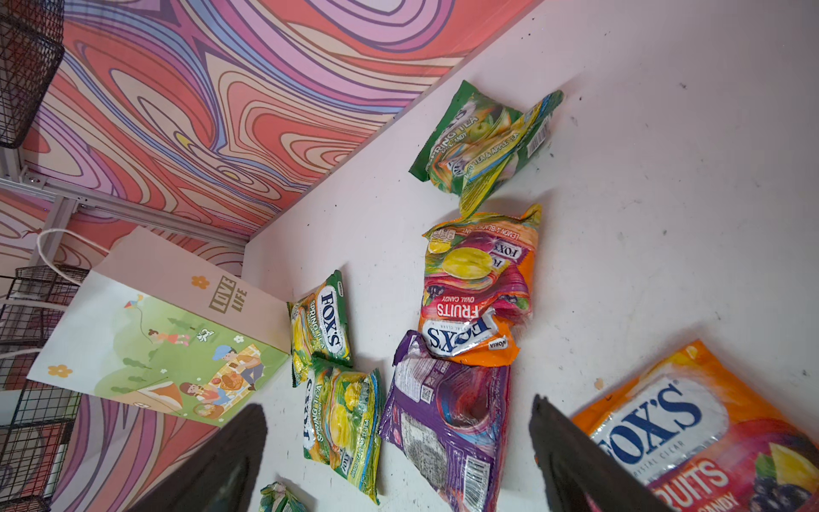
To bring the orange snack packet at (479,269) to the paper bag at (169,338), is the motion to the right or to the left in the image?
left
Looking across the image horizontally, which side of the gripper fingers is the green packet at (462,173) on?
right
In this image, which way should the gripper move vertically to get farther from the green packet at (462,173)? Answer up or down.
down
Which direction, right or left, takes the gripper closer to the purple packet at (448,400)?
right
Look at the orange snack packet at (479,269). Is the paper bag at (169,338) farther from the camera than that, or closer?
farther
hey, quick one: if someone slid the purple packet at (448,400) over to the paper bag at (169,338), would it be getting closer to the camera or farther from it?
farther
